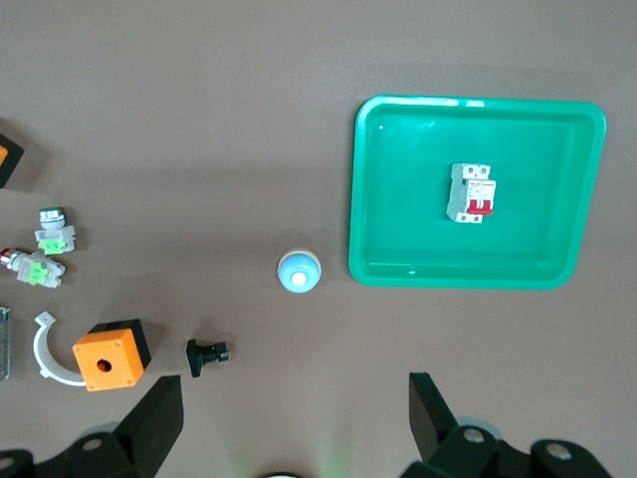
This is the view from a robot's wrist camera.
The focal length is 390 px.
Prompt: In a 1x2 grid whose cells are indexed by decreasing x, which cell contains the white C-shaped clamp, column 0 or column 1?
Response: Column 1

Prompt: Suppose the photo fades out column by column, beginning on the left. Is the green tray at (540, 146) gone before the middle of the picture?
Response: No

